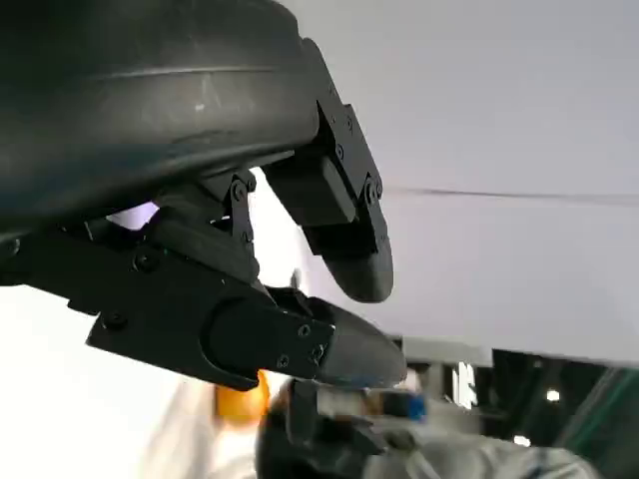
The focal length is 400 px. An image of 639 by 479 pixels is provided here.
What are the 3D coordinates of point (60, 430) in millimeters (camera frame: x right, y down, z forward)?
(-159, 114, 233)

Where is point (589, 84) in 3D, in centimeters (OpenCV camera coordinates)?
(35.9, -21.4, 52.8)

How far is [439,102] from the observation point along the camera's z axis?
0.561 m

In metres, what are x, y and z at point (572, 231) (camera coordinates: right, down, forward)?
(0.412, -0.017, 0.649)

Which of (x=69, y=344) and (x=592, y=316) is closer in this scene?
(x=69, y=344)

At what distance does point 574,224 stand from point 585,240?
41 millimetres

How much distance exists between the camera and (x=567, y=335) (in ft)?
2.601

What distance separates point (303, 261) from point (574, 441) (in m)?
2.824

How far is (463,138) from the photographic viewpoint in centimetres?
58.7

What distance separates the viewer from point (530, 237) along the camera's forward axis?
0.671m

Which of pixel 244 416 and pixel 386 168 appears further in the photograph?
pixel 386 168

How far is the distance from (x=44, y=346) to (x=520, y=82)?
0.604 metres

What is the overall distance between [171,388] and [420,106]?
0.483m

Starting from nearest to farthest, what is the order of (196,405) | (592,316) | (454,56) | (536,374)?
(196,405) → (454,56) → (592,316) → (536,374)

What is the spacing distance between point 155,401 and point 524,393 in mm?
3021

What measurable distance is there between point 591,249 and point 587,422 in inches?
99.43

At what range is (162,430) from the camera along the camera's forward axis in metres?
0.329

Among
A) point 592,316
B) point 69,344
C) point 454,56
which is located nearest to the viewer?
point 69,344

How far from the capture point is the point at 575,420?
2.565 metres

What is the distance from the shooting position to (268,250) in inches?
22.70

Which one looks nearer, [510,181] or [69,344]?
[69,344]

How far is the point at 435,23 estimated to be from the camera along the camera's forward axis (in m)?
0.502

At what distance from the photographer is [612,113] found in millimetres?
542
